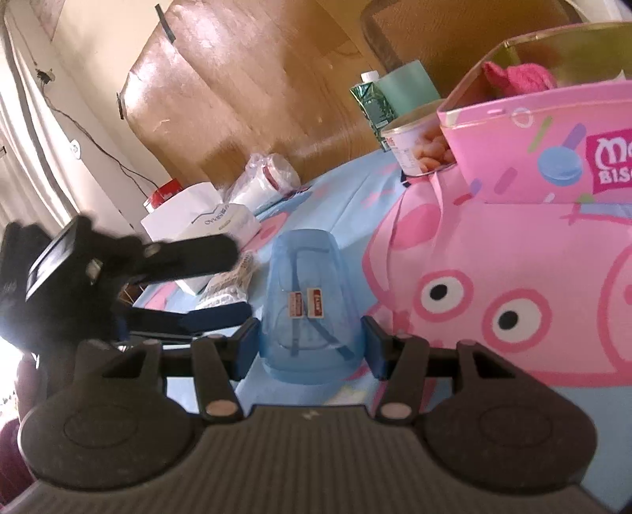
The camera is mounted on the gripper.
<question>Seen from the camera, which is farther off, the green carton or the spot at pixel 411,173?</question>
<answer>the green carton</answer>
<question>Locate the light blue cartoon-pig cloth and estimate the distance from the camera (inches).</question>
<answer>348,206, 13 in</answer>
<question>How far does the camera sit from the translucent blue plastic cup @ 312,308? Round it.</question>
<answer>5 in</answer>
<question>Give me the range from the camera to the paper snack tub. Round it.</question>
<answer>10 in</answer>
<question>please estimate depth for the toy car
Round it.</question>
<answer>no toy car in this image</answer>
